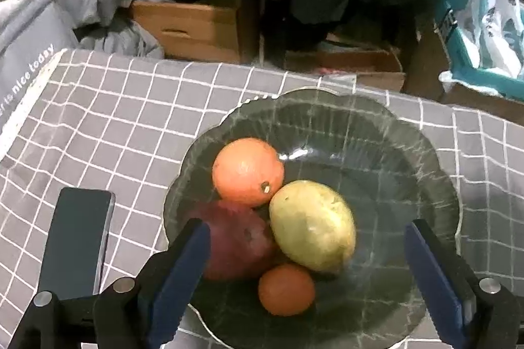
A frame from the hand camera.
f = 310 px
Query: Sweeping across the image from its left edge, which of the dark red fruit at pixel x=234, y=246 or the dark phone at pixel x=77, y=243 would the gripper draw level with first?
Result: the dark phone
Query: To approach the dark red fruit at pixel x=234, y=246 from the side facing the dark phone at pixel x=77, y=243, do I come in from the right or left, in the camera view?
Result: left
